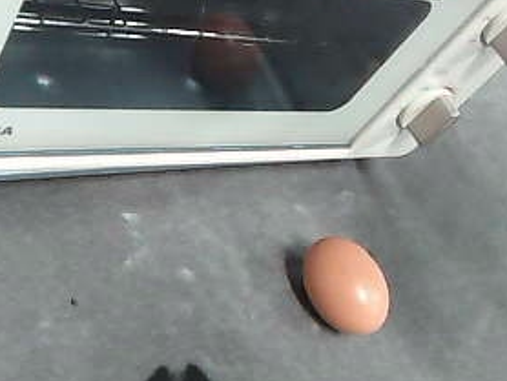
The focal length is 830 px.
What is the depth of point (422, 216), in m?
0.588
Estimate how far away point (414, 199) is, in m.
0.595
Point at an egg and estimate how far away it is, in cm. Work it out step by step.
Location: (345, 287)
Edge pixels: (322, 239), (369, 332)
Size in the image = √((369 − 322)² + (332 − 239)²) = 104 px
True size ≈ 5.9 cm
Distance from the camera = focal length × true size / size in the image = 830 × 5.9 / 104 = 47.1 cm
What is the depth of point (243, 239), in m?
0.489
